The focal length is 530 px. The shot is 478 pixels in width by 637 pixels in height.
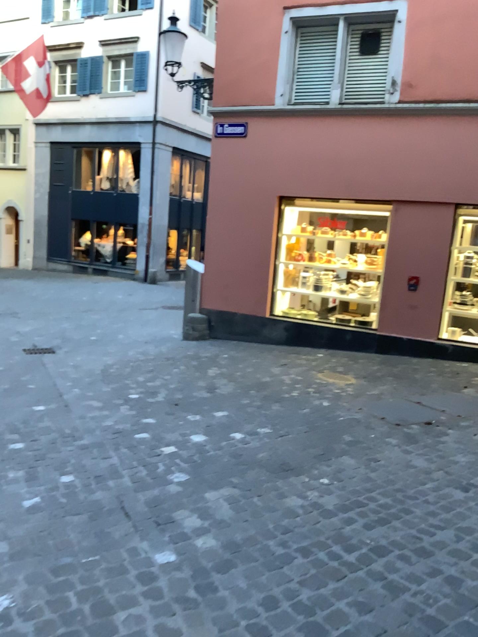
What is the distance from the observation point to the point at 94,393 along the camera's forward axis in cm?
498

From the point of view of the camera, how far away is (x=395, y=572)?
2.24 m

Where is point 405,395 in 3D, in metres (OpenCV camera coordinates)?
(1.53, 0.77, 4.87)

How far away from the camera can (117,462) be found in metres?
3.36

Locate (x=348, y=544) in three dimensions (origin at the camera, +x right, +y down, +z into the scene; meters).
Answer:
(0.51, 1.07, 2.44)

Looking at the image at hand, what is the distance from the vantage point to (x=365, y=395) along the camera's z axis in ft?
16.1

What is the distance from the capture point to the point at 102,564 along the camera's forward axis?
2.22 metres

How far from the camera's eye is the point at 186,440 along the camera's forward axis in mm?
3797

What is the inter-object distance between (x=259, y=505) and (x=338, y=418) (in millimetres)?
1637

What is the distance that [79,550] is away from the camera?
91.7 inches

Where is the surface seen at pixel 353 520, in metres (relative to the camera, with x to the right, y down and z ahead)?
(0.58, 1.05, 2.69)

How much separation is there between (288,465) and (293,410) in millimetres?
1155

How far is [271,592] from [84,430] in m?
2.26

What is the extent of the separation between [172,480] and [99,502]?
472 mm

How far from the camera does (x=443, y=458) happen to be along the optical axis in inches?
139

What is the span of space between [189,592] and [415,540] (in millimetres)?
1116

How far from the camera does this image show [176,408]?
4.60 meters
